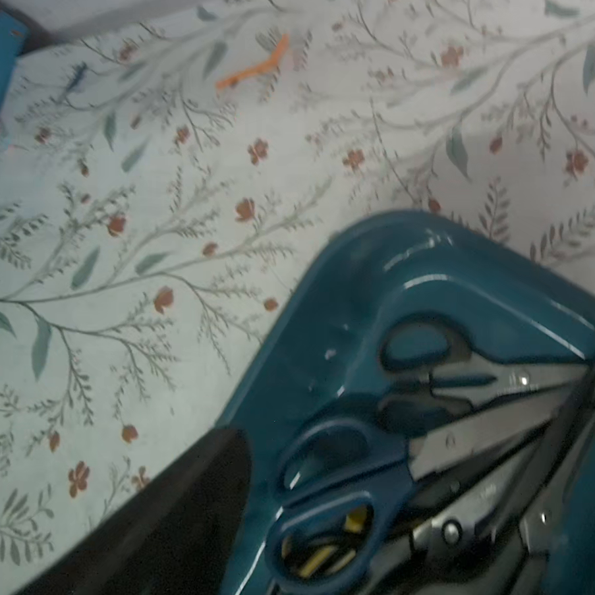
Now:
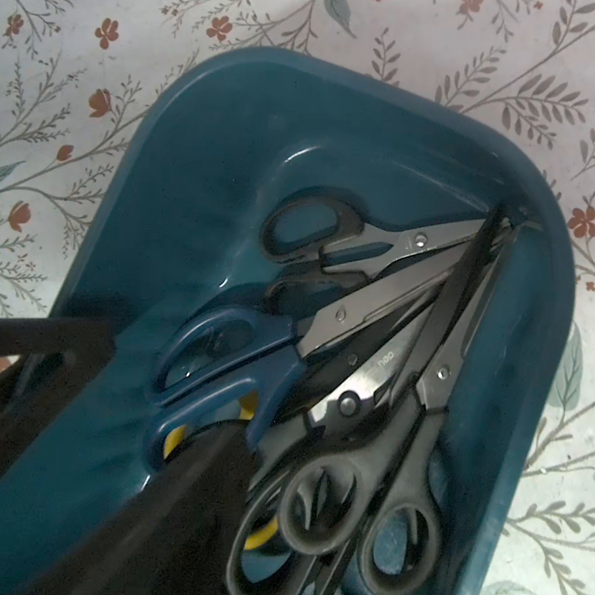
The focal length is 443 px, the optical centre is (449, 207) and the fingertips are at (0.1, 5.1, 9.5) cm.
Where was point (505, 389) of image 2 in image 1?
out of view
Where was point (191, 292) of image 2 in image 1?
[311, 396]
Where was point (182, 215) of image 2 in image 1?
[316, 328]
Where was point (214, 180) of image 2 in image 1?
[345, 302]
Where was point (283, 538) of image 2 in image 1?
out of view
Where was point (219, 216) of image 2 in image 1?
[343, 329]
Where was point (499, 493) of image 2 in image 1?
out of view
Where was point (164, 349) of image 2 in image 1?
[285, 448]
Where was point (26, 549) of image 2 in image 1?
out of view
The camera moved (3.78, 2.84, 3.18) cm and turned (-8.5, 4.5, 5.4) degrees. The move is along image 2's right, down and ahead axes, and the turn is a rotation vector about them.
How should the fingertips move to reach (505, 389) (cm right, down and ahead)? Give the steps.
Same point in image 1: out of view, so can't triangulate
Depth by eye ~ 18.0 cm
Right of the camera ~ 2.3 cm
Down from the camera ~ 6.9 cm
Offset = (right, down, depth) - fingertips = (2.3, 6.9, 18.0) - (0.1, 5.1, 9.5) = (2.2, 1.8, 8.5) cm
Would closing now pinch that exact spot? no
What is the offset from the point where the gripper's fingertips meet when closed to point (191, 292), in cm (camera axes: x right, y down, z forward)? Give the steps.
Same point in image 1: (311, 396)
Lens distortion: small
With the camera's turn undone = (311, 396) rotated by (8.5, -4.5, -5.4) degrees = (295, 339)
Disparity in x = 295 - 191 = 104 px
Pixels from centre = 295 - 449 = -154 px
Depth = (focal length * move right - pixels from centre * move ahead) / disparity = (443 * 3.78 - (-154) * 3.18) / 104 = (1674.54 - (-489.72)) / 104 = 2164.26 / 104 = 20.8 cm
Right of the camera ~ -12.2 cm
Down from the camera ~ 3.7 cm
Offset = (right, down, depth) - fingertips = (-12.2, 3.7, 20.8) - (0.1, 5.1, 9.5) = (-12.3, -1.4, 11.3) cm
Would closing now pinch that exact spot? no
